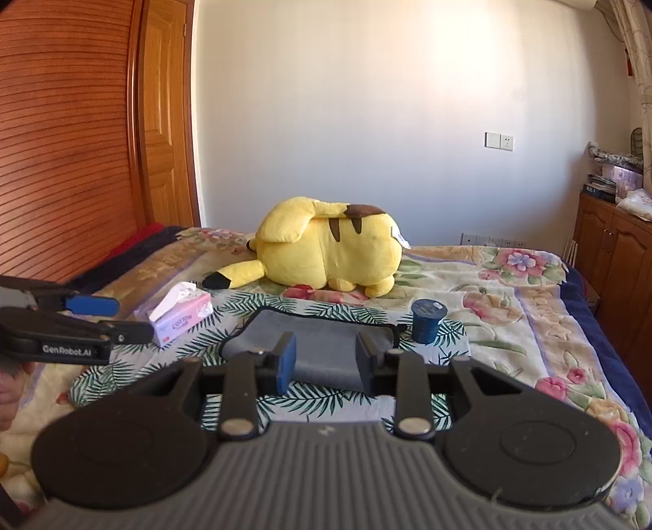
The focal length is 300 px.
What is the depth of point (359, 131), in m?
1.564
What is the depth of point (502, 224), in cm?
152.8
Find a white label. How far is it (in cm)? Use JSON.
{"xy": [397, 236], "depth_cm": 72.8}
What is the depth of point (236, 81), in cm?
160.1
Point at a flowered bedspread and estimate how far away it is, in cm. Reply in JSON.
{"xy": [503, 293], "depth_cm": 72.0}
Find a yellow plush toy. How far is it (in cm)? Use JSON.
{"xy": [309, 241], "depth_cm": 75.0}
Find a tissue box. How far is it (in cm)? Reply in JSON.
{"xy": [195, 308], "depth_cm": 57.8}
